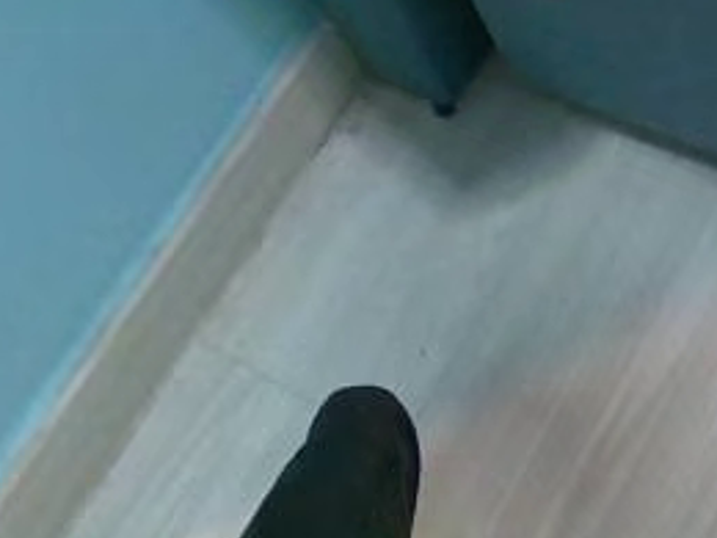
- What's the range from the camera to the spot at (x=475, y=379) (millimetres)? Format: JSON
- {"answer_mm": 664}
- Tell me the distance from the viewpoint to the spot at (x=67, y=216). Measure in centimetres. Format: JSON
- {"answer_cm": 62.8}
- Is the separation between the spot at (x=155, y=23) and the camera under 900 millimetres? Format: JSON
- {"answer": true}
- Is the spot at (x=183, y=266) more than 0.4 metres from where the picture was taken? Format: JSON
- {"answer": true}
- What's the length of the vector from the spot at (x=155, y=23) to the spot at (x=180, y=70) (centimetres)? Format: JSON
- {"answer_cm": 3.4}
